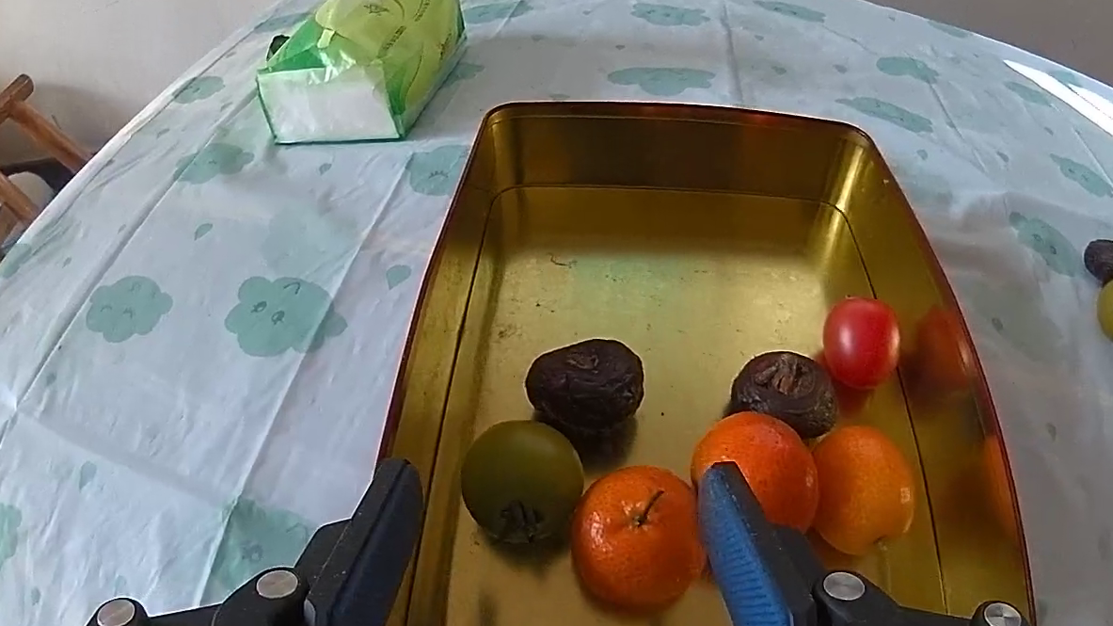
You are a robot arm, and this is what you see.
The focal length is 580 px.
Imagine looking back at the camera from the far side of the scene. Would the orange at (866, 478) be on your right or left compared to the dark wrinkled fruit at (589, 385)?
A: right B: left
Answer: B
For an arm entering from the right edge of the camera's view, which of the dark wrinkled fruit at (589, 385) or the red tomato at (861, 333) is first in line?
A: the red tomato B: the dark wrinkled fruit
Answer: A
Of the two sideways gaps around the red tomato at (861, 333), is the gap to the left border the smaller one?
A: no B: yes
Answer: A
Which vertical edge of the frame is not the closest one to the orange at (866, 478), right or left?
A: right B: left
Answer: B
